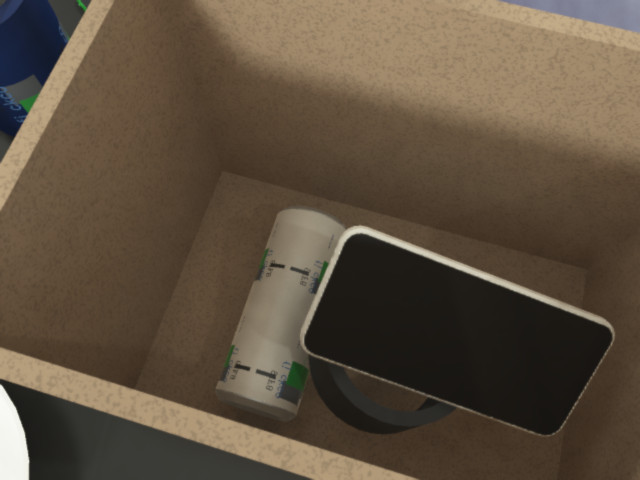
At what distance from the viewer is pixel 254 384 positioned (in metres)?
0.354

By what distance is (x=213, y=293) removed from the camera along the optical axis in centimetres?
42.9

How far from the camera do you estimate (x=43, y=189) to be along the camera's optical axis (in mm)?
238

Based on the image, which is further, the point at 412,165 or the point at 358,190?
the point at 358,190

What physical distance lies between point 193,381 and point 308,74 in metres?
0.219

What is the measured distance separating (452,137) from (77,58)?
0.196 meters

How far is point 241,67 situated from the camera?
332mm

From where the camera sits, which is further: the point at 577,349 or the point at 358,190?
the point at 358,190

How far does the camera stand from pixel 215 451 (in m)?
0.393

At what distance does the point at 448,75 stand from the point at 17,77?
0.973ft

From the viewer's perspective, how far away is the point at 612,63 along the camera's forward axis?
25.2 cm

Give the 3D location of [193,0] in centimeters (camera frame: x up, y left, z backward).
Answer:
(11.7, 6.2, -29.3)

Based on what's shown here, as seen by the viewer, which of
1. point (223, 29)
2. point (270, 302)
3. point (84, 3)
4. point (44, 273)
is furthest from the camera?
point (84, 3)

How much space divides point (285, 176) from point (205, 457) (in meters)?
0.202

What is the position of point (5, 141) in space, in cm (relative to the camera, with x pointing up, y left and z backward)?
(7.9, 25.1, -47.8)

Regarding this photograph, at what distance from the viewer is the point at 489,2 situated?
0.822 feet

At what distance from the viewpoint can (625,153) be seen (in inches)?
11.93
